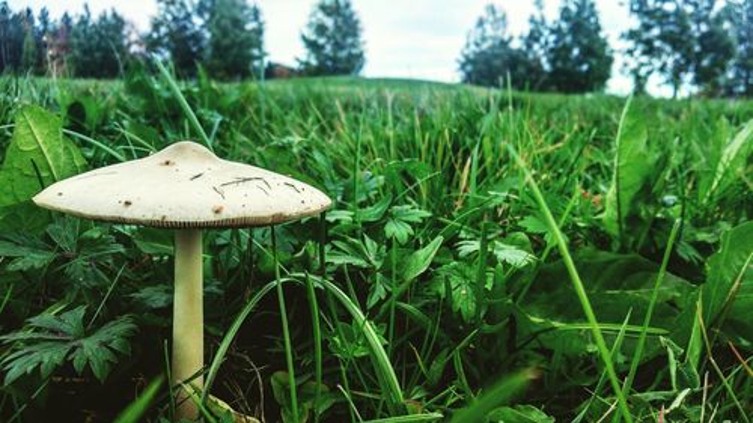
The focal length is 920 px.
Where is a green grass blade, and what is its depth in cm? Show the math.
Pixel: (577, 286)
Endpoints: (508, 145), (631, 419)
Size in the image = sqrt((631 - 508)^2 + (419 - 145)^2) = 300 px
Physical size: about 9.3 cm
Distance = focal length * physical size / size in the image = 920 * 9.3 / 300 = 28.5 cm
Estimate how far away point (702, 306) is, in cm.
39.7
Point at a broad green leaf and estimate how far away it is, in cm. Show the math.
Pixel: (628, 170)
Endpoints: (618, 235), (639, 109)
Size in the image = sqrt((639 - 618)^2 + (235 - 109)^2) = 128 px
Physical size: about 6.9 cm
Distance = focal length * physical size / size in the image = 920 * 6.9 / 128 = 49.6 cm
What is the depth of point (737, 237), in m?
0.401
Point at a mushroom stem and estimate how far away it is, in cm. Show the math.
Pixel: (187, 321)
Endpoints: (187, 417), (189, 229)
Size in the image = sqrt((189 - 187)^2 + (417 - 229)^2) = 188 px
Physical size: about 7.1 cm
Distance = focal length * physical size / size in the image = 920 * 7.1 / 188 = 34.7 cm
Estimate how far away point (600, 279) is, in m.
0.440
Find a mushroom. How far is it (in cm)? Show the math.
Pixel: (187, 211)
Endpoints: (139, 160), (202, 386)
Size in the image = sqrt((202 - 139)^2 + (386 - 160)^2) = 235 px
Physical size: about 8.3 cm
Distance = focal length * physical size / size in the image = 920 * 8.3 / 235 = 32.5 cm
